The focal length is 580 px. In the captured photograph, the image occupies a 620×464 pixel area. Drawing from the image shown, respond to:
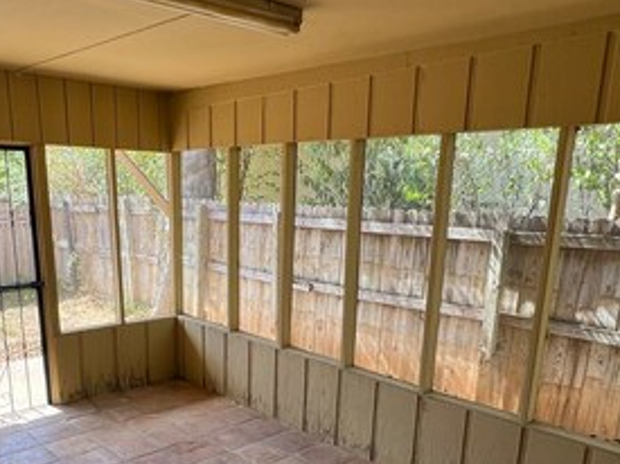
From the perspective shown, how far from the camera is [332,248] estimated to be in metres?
4.01

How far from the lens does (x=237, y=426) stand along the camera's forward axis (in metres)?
4.14

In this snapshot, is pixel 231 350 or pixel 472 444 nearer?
pixel 472 444

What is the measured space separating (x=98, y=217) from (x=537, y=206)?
341cm

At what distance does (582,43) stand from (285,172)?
1.94 meters

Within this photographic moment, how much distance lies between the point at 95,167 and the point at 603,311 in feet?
12.6

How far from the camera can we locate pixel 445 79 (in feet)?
11.1

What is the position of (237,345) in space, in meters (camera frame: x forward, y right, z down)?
(4.67, -0.61, 0.97)

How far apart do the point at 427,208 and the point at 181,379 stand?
9.60 ft

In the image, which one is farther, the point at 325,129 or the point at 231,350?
the point at 231,350

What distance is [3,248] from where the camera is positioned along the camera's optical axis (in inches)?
165

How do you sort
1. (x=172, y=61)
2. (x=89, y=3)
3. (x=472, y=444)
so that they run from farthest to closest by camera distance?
1. (x=172, y=61)
2. (x=472, y=444)
3. (x=89, y=3)

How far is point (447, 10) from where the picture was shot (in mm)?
2760

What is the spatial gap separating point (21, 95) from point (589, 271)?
3.83 metres

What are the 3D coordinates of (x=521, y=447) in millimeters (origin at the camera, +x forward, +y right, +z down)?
(3050, 1129, 1178)

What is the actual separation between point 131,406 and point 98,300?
978 mm

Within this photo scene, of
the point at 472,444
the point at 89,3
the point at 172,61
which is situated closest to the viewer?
the point at 89,3

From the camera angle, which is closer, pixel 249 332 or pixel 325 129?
pixel 325 129

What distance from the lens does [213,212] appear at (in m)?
4.91

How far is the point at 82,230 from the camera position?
472cm

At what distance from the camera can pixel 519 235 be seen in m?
3.21

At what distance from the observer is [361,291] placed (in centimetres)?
385

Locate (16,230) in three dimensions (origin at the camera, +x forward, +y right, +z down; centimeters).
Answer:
(426, -223, 2)
